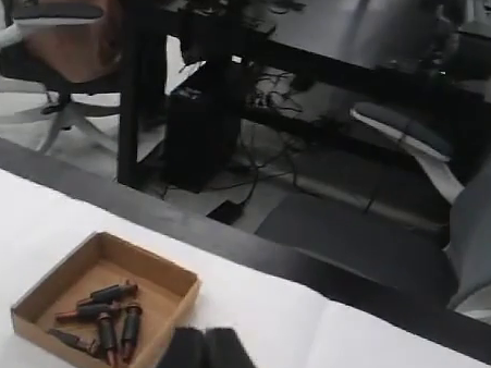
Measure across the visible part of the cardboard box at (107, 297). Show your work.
Actual size ~ 16.7 cm
Edges: (71, 364), (136, 246)
Size in the image = sqrt((136 - 71)**2 + (364 - 246)**2) = 135 px
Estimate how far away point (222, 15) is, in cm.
142.9
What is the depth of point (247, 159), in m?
2.27
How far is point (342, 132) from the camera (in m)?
2.43
